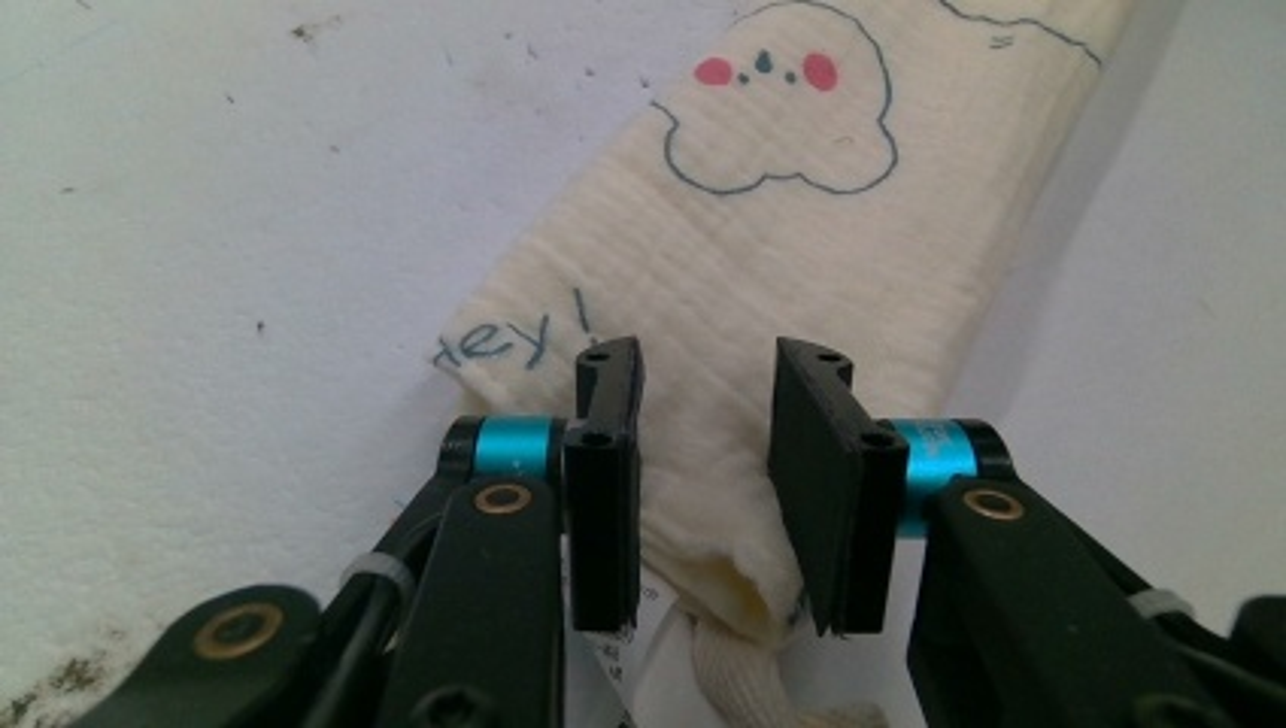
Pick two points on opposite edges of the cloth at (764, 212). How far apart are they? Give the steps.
True size ~ 7.5 cm
Edge pixels: (630, 124), (965, 343)
Size in the image = sqrt((965 - 630)**2 + (343 - 124)**2) = 400 px
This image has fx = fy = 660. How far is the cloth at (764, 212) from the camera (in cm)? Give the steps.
Depth = focal length * true size / size in the image = 660 * 7.5 / 400 = 12.4 cm
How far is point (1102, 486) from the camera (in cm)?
12.0
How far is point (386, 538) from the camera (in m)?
0.07
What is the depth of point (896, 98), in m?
0.15
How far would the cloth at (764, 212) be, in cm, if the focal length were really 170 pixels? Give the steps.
Depth = focal length * true size / size in the image = 170 * 7.5 / 400 = 3.2 cm
